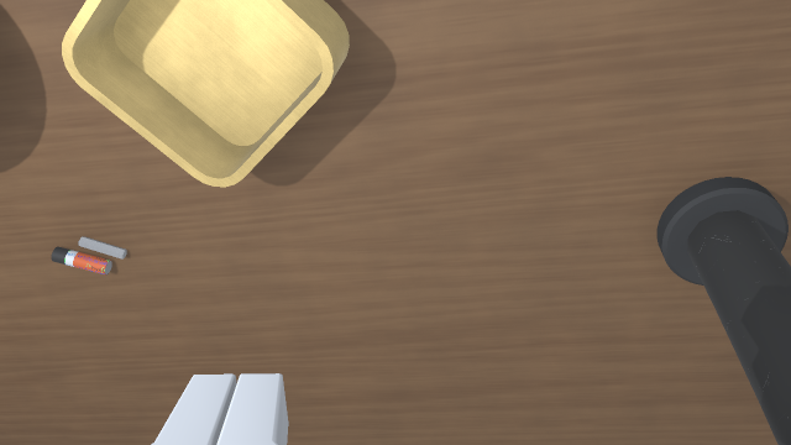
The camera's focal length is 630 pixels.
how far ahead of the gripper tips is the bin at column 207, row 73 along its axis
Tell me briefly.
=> The bin at column 207, row 73 is 36.3 cm ahead.
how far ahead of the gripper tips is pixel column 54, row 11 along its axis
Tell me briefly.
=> Pixel column 54, row 11 is 37.4 cm ahead.
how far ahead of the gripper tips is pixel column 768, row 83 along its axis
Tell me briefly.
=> Pixel column 768, row 83 is 32.1 cm ahead.
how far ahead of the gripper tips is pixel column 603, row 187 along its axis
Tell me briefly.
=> Pixel column 603, row 187 is 34.0 cm ahead.
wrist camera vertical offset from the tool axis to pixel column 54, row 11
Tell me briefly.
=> Nudge it 3.4 cm up.
